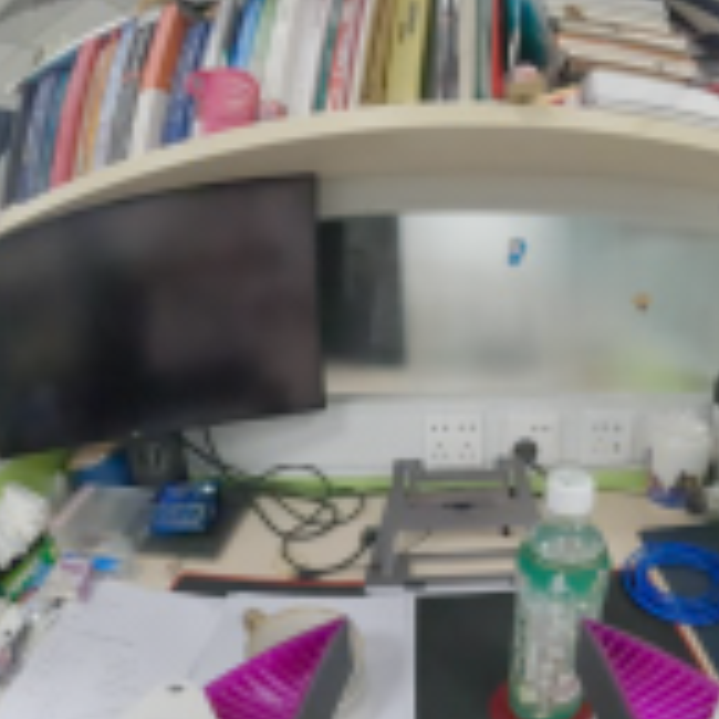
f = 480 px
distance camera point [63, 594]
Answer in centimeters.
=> 46.0 cm
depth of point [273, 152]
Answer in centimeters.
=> 45.8 cm
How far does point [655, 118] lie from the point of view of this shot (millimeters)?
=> 349 mm
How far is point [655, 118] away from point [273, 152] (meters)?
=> 0.368 m
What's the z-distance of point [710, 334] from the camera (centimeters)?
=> 60.2 cm
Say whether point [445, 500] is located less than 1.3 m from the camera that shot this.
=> yes
